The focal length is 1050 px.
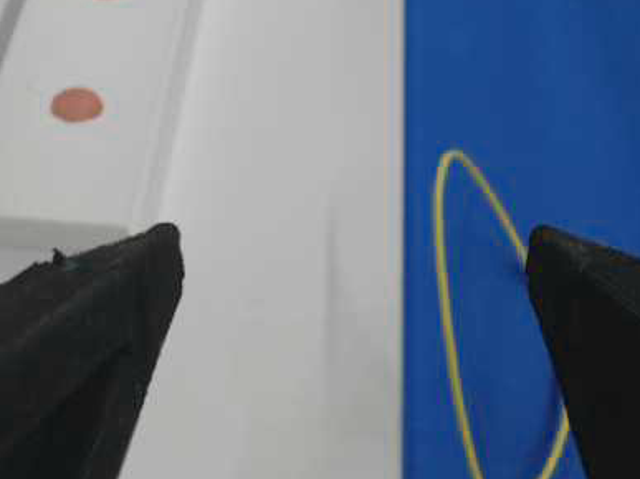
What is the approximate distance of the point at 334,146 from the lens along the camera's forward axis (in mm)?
377

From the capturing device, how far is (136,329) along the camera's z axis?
0.137 metres

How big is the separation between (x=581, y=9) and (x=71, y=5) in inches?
8.31

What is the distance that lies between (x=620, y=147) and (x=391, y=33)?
10.0 cm

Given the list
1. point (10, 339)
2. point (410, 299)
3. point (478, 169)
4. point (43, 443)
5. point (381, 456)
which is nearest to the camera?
point (10, 339)

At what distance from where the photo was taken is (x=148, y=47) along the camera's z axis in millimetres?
373

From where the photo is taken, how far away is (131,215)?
1.082ft

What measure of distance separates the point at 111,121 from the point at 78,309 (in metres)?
0.249

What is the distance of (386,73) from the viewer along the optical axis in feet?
1.318

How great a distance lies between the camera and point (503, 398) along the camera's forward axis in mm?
329

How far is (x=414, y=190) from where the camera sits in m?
0.378

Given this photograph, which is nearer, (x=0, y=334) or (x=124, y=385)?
(x=0, y=334)

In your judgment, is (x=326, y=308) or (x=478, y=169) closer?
(x=326, y=308)

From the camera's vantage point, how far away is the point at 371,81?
39.8 centimetres

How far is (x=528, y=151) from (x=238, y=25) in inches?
4.83

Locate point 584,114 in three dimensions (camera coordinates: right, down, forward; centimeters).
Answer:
(10.3, -4.9, 40.9)

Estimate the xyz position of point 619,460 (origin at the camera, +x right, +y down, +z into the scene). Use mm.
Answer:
(37, 27, 129)

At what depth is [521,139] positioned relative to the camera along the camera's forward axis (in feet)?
1.311

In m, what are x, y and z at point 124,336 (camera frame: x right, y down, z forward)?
(-0.024, 0.012, 0.132)

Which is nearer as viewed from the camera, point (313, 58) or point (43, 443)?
point (43, 443)

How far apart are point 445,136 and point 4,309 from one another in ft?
1.006

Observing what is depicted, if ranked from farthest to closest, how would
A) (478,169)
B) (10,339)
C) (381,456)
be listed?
(478,169) → (381,456) → (10,339)

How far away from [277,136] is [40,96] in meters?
0.083
